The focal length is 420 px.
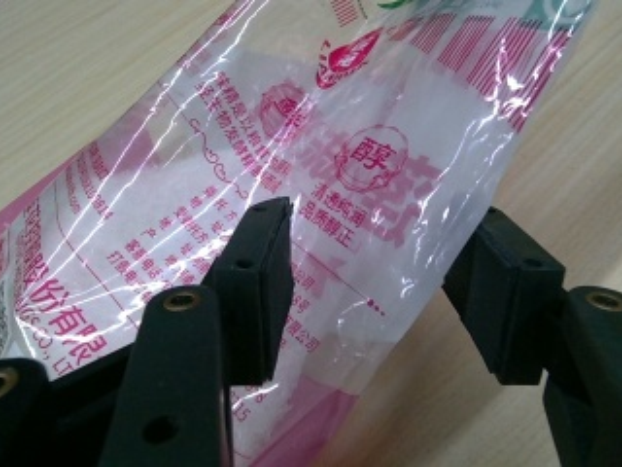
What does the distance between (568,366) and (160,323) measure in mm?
65

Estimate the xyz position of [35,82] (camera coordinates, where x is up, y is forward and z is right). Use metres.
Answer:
(0.089, 0.260, -0.161)

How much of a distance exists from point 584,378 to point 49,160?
236 mm

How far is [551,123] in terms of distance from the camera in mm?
147

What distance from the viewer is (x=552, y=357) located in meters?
0.068

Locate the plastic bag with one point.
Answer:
(341, 166)

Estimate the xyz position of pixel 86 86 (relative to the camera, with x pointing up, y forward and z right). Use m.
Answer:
(0.081, 0.243, -0.124)

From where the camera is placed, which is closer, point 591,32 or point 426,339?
point 426,339

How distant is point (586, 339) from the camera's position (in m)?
0.059

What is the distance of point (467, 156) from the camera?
83 millimetres

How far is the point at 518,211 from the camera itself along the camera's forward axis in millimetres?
133

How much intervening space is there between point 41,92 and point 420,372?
10.16 inches

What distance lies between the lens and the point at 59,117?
0.233 meters

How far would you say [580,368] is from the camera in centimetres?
5.9

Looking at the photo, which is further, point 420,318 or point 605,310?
point 420,318

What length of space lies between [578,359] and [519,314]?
1.2 centimetres

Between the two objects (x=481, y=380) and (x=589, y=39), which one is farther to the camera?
(x=589, y=39)

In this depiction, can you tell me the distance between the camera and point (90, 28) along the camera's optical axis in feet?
0.918
